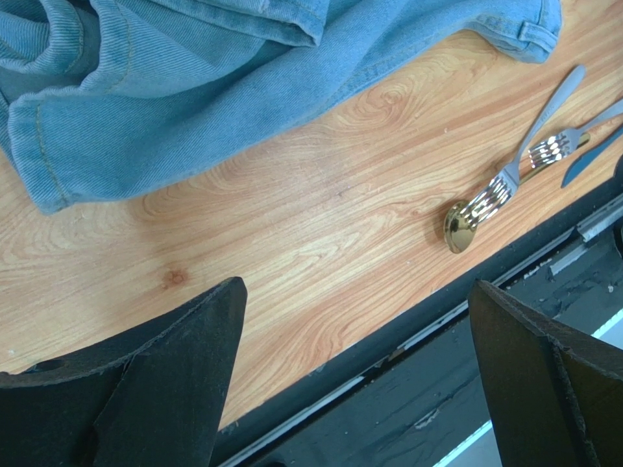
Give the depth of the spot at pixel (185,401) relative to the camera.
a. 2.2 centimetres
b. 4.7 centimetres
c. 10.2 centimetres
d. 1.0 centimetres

c

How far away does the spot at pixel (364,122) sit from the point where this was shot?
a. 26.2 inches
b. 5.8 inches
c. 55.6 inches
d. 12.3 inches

d

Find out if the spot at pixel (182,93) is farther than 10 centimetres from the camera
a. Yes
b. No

a

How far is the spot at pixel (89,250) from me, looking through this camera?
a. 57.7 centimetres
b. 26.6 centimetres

b

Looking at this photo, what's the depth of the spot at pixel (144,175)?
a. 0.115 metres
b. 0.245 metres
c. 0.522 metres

b

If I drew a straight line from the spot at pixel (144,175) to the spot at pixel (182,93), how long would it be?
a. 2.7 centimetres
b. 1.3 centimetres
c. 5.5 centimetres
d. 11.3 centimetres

c

